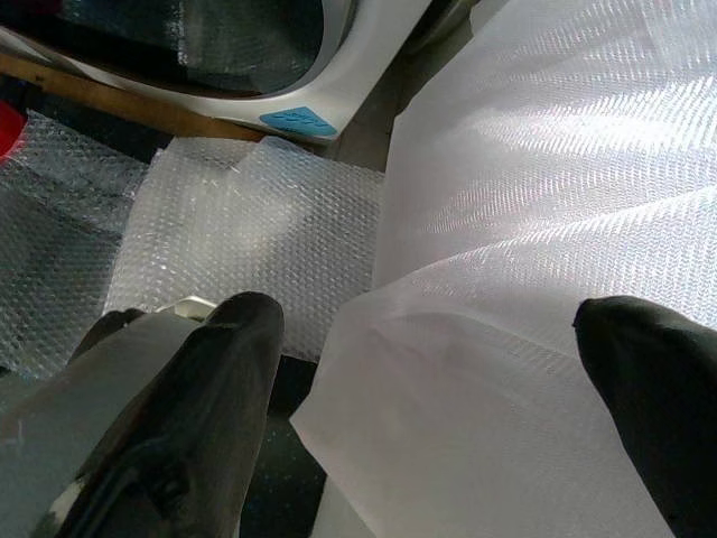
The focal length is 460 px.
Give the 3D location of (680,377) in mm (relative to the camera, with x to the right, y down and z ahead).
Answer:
(49, 17, 69)

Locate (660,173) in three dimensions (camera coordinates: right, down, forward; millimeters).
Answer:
(82, -25, 124)

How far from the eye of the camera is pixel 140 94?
626 mm

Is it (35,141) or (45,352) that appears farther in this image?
(35,141)

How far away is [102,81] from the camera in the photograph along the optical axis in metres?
0.635

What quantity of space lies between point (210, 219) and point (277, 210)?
0.257ft

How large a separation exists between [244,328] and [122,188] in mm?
558

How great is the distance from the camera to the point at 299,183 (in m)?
0.565

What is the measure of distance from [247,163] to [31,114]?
0.890 feet

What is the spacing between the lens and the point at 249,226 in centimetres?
52.3

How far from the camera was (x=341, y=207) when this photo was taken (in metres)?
0.564

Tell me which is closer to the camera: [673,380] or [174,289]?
[673,380]

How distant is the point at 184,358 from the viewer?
0.069m

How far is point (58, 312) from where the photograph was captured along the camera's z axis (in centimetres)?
46.8

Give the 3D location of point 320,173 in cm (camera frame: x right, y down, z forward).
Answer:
(-4.9, -11.7, 58.0)

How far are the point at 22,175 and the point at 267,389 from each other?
1.942 feet

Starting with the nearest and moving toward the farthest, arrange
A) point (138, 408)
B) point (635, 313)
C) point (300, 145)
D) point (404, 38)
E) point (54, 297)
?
point (138, 408)
point (635, 313)
point (404, 38)
point (54, 297)
point (300, 145)

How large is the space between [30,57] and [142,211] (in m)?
0.355

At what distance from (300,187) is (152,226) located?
6.99 inches

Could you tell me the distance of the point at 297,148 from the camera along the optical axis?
1.928ft

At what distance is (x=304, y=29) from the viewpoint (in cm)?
35.8

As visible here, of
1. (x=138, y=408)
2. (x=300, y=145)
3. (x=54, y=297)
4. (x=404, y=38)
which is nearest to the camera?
(x=138, y=408)

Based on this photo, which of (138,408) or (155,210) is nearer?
(138,408)
